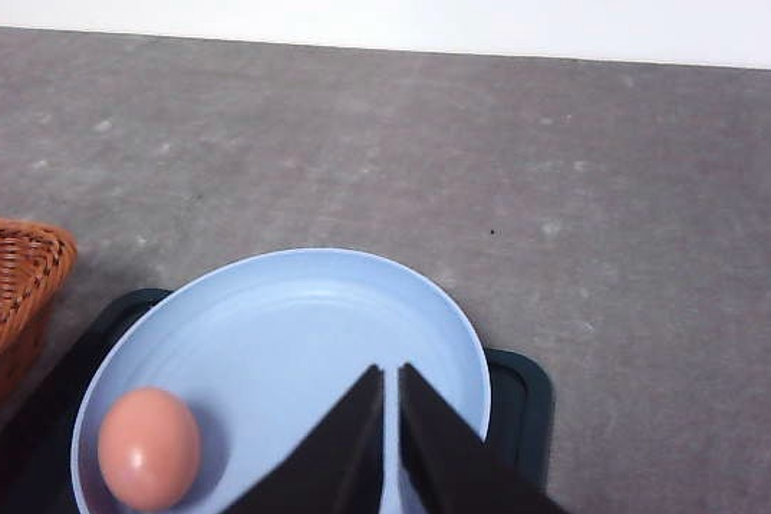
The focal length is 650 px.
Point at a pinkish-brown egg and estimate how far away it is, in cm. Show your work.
Pixel: (148, 434)
Endpoints: (149, 388), (149, 510)
Span in pixels = 510 - 388 = 122 px
Physical span: about 5.3 cm
Distance = focal length * physical span / span in pixels = 650 * 5.3 / 122 = 28.2 cm
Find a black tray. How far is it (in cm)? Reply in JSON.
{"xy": [13, 506], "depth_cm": 30.6}
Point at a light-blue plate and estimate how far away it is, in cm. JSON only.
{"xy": [259, 343], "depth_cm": 36.6}
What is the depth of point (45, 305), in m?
0.348
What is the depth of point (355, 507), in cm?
7.8
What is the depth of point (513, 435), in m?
0.320
